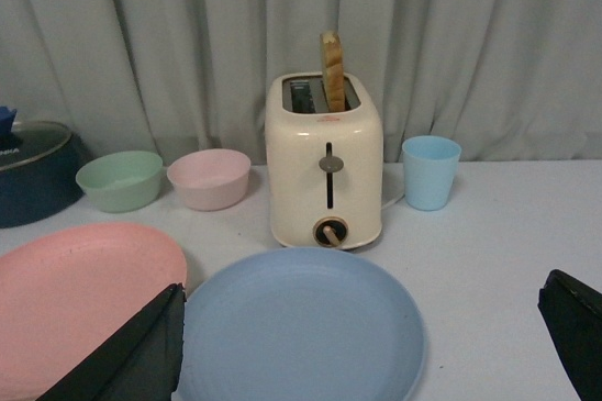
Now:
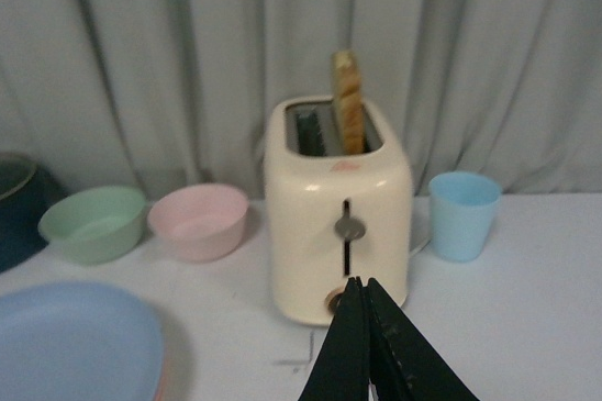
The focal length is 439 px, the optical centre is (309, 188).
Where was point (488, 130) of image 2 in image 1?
[454, 102]
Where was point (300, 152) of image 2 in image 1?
[294, 111]
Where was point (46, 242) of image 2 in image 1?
[81, 193]
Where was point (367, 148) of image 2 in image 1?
[348, 108]
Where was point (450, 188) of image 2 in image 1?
[421, 150]
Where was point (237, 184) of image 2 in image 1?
[241, 149]
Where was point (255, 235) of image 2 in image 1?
[256, 191]
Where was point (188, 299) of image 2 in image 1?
[201, 237]
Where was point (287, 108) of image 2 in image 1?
[284, 80]
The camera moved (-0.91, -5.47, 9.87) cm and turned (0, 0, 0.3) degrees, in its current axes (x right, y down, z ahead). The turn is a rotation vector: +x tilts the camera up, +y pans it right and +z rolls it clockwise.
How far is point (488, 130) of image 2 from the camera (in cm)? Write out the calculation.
Same point in image 1: (454, 102)
Lens distortion: small
Without the rotation = (454, 102) rotated by (0, 0, -0.3) degrees = (454, 101)
Parallax in x = 454 − 488 = -34 px
Pixels from centre = 454 − 309 = 145 px
Depth = (focal length × move right − pixels from centre × move ahead) ÷ parallax = (439 × (-0.91) − 145 × 9.87) ÷ (-34) = (-399.49 − 1431.15) ÷ (-34) = -1830.64 ÷ (-34) = 53.8 cm
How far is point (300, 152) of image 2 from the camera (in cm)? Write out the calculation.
Same point in image 1: (294, 111)
Lens distortion: small
Without the rotation = (294, 111) rotated by (0, 0, -0.3) degrees = (294, 111)
Parallax in y = 111 − 152 = -41 px
Pixels from centre = 111 − 188 = -77 px
Depth = (focal length × move down − pixels from centre × move ahead) ÷ parallax = (439 × (-5.47) − (-77) × 9.87) ÷ (-41) = (-2401.33 − (-759.99)) ÷ (-41) = -1641.34 ÷ (-41) = 40.0 cm
